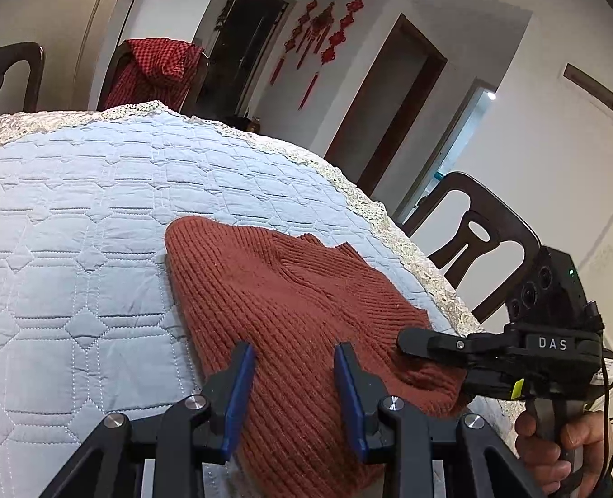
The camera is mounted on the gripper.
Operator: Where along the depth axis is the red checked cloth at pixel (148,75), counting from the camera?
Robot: Around 698 mm
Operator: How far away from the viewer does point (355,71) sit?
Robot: Around 2034 mm
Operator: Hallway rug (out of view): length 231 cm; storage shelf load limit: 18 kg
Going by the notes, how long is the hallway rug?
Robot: 231 cm long
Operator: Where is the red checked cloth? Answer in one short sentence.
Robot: The red checked cloth is draped over a chair.
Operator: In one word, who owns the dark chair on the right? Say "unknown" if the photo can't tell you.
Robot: Unknown
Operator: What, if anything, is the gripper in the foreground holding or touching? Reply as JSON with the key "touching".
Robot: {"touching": "rust-red cloth"}
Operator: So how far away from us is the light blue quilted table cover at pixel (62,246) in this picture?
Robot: Around 149 mm
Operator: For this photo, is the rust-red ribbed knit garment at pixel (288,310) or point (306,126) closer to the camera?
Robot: The rust-red ribbed knit garment at pixel (288,310)
